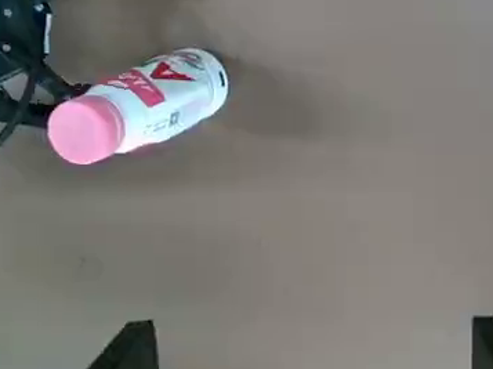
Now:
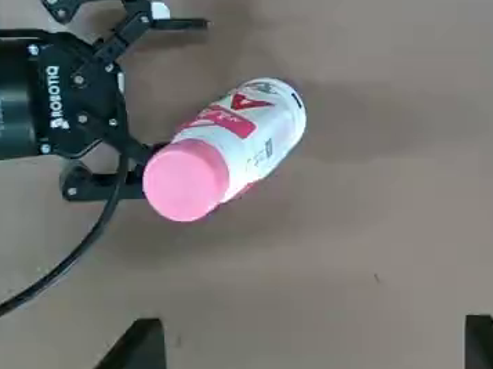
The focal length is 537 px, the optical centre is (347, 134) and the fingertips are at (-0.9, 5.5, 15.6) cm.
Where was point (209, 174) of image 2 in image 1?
[105, 131]
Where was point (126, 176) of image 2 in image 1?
[33, 107]
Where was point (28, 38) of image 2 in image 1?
out of view
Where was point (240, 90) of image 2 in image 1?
[169, 58]
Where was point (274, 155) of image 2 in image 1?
[178, 124]
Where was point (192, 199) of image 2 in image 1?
[88, 148]
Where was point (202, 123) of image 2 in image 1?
[117, 84]
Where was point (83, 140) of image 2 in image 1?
[5, 67]
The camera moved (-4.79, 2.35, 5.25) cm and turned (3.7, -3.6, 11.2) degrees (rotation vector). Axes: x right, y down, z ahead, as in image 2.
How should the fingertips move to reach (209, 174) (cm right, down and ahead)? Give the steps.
Match in image 1: (105, 131)
Lens distortion: small
Without the rotation = (105, 131) rotated by (-3.7, 3.6, -11.2) degrees = (151, 208)
Parallax in x = 151 - 209 = -58 px
Pixels from centre = 151 - 347 = -196 px
Depth = (focal length · move right - pixels from centre · move ahead) / parallax = (537 · (-4.79) - (-196) · 5.25) / (-58) = (-2572.23 - (-1029)) / (-58) = -1543.23 / (-58) = 26.6 cm
Right of the camera = (x - centre x) · depth / focal length = (209 - 347) · 26.6 / 537 = -6.8 cm
Down from the camera = (y - centre y) · depth / focal length = (174 - 134) · 26.6 / 537 = 2.0 cm
Offset = (right, down, depth) - fingertips = (-6.8, 2.0, 26.6) - (-0.9, 5.5, 15.6) = (-5.9, -3.5, 11.0) cm
If I closed now, would that point be between the fingertips? no
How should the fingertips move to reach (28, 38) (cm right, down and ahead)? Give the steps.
Match in image 1: out of view, so can't triangulate
Estimated depth ≈ 30.8 cm
Right of the camera ≈ -18.5 cm
Down from the camera ≈ -5.6 cm
Offset = (right, down, depth) - fingertips = (-18.5, -5.6, 30.8) - (-0.9, 5.5, 15.6) = (-17.6, -11.1, 15.2) cm
If I closed now, would that point be between the fingertips? no
